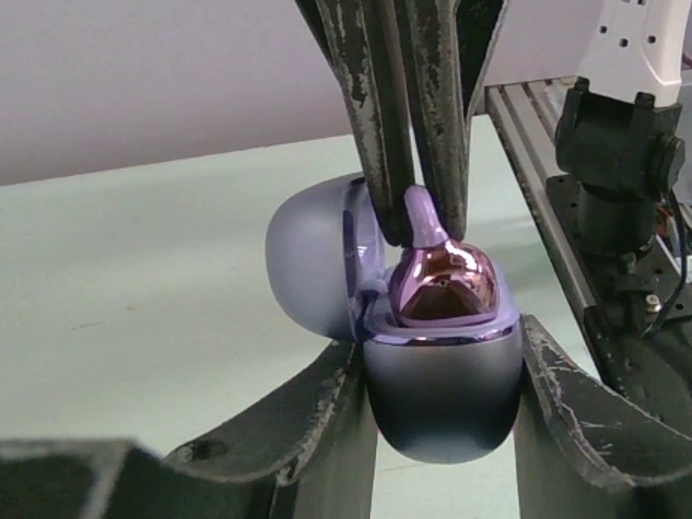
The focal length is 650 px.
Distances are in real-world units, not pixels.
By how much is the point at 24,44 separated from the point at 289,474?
30.38 inches

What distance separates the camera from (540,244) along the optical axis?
1.794ft

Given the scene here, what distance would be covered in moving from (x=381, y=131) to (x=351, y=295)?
0.027 meters

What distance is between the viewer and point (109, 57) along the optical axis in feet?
2.425

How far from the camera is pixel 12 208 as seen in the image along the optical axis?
734 mm

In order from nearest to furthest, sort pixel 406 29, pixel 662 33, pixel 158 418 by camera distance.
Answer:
1. pixel 406 29
2. pixel 662 33
3. pixel 158 418

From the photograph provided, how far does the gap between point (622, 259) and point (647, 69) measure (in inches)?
6.25

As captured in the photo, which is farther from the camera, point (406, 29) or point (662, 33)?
point (662, 33)

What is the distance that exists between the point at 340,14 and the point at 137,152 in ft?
2.471

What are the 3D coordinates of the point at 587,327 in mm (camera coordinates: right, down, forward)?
(183, 52, 469)

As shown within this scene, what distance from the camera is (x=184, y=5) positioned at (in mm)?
703

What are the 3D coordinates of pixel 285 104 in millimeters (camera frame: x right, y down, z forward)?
(-68, -181, 776)

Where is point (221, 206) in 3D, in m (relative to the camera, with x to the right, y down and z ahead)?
(-0.119, -0.053, 0.672)

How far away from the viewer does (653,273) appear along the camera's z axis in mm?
481

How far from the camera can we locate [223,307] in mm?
562

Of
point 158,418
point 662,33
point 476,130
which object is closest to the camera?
point 662,33

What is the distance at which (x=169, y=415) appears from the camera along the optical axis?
486mm

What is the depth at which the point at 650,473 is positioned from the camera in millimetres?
61

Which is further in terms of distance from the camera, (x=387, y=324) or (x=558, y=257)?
(x=558, y=257)

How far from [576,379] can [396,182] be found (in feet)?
0.143

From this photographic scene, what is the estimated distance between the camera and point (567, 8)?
2.311 ft

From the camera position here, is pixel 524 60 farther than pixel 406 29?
Yes

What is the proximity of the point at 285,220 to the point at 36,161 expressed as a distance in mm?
792
